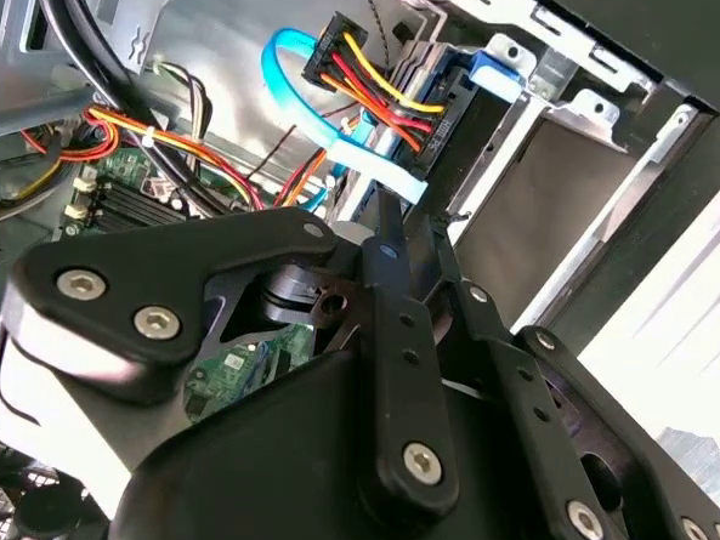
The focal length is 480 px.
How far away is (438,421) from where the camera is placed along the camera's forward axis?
2.83 inches

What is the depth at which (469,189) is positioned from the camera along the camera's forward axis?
177 mm

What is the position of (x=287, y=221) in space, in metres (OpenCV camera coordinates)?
(-0.017, -0.011, 0.109)

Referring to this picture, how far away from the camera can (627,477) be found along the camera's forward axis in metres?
0.088

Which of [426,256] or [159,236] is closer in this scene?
[159,236]

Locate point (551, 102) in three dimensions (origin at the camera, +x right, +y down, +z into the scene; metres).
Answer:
(0.065, -0.057, 0.161)

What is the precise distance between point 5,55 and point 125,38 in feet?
0.192

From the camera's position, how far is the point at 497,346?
0.321 ft

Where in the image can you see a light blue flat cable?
(370, 168)

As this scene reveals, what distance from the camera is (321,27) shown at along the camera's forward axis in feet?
0.950

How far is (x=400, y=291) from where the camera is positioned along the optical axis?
105 mm

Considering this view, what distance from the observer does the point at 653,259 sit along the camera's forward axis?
16.7cm

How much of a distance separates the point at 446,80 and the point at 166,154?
5.71 inches

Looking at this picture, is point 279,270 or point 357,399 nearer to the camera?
point 357,399

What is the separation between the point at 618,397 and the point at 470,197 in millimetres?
338

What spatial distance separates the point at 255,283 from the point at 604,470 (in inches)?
3.22

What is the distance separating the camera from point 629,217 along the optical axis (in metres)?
0.163

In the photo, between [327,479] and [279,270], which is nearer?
[327,479]
